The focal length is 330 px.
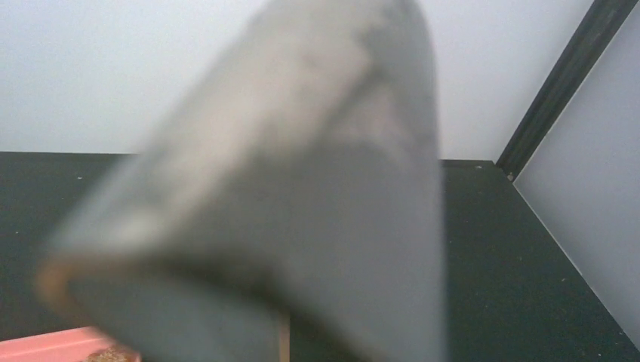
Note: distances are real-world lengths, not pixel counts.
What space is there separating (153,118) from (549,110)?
0.570 meters

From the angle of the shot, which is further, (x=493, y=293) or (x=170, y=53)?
(x=170, y=53)

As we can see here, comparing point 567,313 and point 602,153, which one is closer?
point 567,313

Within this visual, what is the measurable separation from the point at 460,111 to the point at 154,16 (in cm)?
42.7

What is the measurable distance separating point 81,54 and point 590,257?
27.18 inches

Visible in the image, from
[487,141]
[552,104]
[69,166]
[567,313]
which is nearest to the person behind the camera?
[567,313]

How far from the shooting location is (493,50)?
1.408 feet

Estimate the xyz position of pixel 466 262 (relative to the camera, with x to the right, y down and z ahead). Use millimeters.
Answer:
(176, 95, 382)

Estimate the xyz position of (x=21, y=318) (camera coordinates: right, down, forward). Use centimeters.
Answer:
(-26.4, 12.3, 29.0)

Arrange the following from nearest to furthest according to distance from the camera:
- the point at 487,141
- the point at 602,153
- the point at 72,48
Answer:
the point at 72,48
the point at 602,153
the point at 487,141

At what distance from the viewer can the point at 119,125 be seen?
0.456m

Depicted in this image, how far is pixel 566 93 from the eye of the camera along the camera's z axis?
1.492 feet

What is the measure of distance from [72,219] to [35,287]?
3.43 inches

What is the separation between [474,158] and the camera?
0.561 meters

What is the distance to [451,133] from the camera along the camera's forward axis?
0.518 metres

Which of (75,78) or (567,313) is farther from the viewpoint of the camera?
(75,78)

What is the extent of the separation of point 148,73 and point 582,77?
0.575m

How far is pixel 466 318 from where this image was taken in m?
0.330

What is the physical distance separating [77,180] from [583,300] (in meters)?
0.626

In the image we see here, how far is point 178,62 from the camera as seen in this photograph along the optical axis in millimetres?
404

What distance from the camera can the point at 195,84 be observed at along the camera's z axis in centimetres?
42.5

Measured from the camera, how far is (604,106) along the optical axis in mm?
412

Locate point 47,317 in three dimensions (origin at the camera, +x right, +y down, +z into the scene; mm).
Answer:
(-243, 123, 293)
